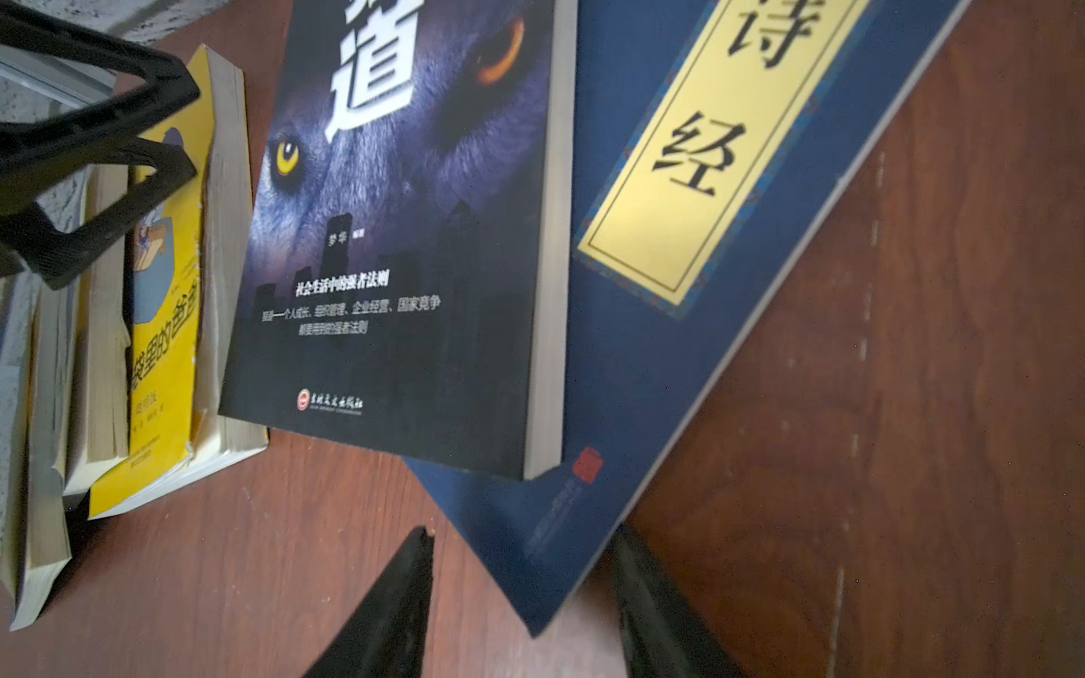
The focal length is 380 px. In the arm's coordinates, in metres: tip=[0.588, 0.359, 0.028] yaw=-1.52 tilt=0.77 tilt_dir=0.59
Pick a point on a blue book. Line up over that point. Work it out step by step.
Blue book: pixel (664, 304)
Going straight down, the gripper lands at: (533, 551)
Gap right in the picture: about 0.034 m
Gap up in the picture: about 0.056 m
Picture right, in the arm's axes = (cos(yaw), sin(yaw)) = (cos(-1.52), sin(-1.52)) = (0.051, -0.999)
Picture up, in the arm's axes = (-sin(yaw), cos(yaw)) = (0.999, 0.051)
Move = gap right * picture right + gap up * picture up = 0.034 * (0.051, -0.999) + 0.056 * (0.999, 0.051) = (0.058, -0.031) m
Target = tip + move = (0.588, 0.359) + (0.058, -0.031) = (0.646, 0.328) m
Length of the move = sqrt(0.058^2 + (-0.031)^2) = 0.066 m
Lined up to begin with (within 0.02 m)? 0.066 >= 0.02, so no
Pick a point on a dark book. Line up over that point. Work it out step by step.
Dark book: pixel (397, 344)
Going straight down, the gripper lands at: (533, 551)
Gap right in the picture: about -0.039 m
Gap up in the picture: about 0.050 m
Picture right, in the arm's axes = (cos(yaw), sin(yaw)) = (cos(-1.52), sin(-1.52)) = (0.051, -0.999)
Picture up, in the arm's axes = (-sin(yaw), cos(yaw)) = (0.999, 0.051)
Move = gap right * picture right + gap up * picture up = -0.039 * (0.051, -0.999) + 0.050 * (0.999, 0.051) = (0.048, 0.042) m
Target = tip + move = (0.588, 0.359) + (0.048, 0.042) = (0.636, 0.401) m
Length of the move = sqrt(0.048^2 + 0.042^2) = 0.064 m
Lined up to begin with (within 0.02 m)? 0.064 >= 0.02, so no
